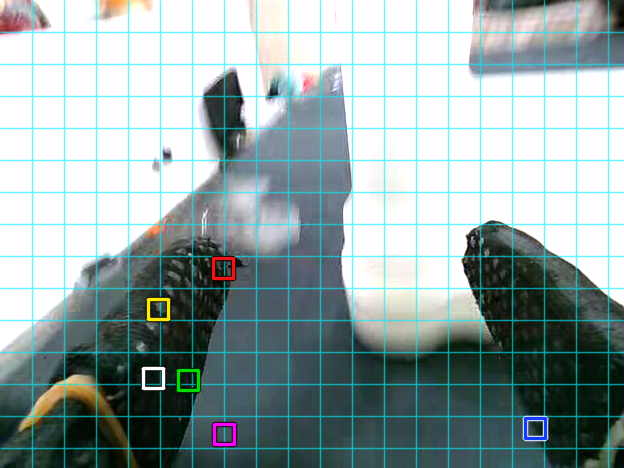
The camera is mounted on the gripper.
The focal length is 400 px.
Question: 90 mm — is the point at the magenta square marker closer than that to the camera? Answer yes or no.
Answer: No.

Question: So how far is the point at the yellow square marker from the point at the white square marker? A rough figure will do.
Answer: 12 mm.

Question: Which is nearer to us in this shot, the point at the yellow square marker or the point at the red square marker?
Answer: The point at the yellow square marker.

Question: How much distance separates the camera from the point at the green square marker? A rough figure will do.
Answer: 72 mm.

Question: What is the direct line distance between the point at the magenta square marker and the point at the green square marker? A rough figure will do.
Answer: 86 mm.

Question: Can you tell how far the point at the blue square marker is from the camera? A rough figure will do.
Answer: 71 mm.

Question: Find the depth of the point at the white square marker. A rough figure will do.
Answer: 62 mm.

